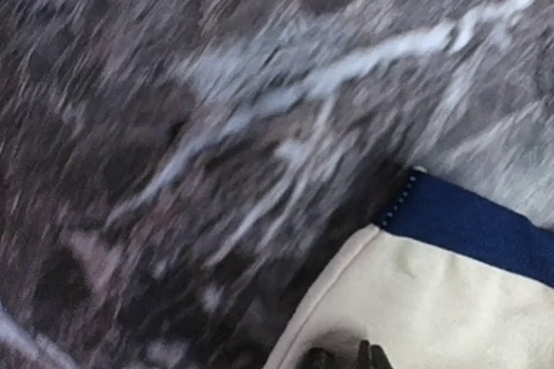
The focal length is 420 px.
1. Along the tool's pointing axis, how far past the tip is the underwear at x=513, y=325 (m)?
I'd say 0.008 m.
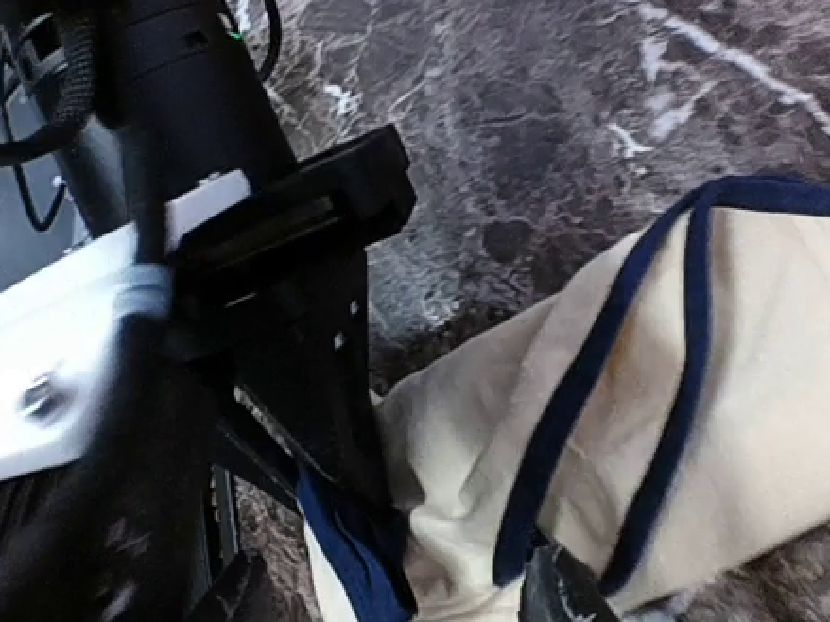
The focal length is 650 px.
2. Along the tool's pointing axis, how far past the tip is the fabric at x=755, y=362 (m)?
I'd say 0.056 m.
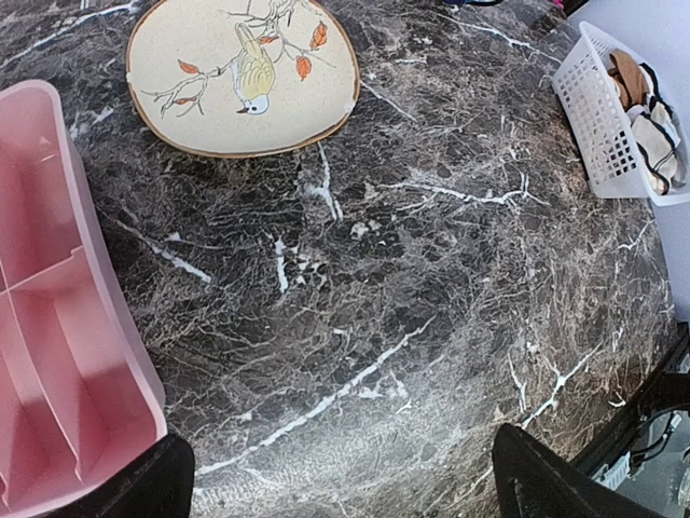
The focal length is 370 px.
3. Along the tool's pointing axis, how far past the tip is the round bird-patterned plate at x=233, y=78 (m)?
I'd say 0.248 m.
